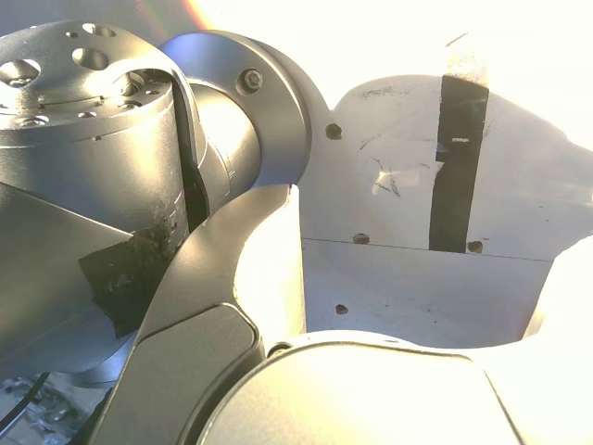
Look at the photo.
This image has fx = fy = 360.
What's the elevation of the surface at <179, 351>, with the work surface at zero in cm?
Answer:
15.3 cm.
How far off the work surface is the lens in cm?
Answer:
18.6 cm.
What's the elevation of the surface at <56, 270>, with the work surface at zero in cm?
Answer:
13.9 cm.
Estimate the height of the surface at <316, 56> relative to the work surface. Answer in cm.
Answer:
0.0 cm.
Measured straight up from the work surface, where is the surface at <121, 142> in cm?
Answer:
11.7 cm.
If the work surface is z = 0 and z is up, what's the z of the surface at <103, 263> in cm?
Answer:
13.0 cm.
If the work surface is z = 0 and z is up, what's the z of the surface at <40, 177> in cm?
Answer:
13.2 cm.
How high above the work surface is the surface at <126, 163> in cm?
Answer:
11.7 cm.
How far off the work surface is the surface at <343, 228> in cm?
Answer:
0.0 cm.
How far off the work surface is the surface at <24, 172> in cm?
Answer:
13.4 cm.
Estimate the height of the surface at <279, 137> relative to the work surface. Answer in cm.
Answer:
1.5 cm.
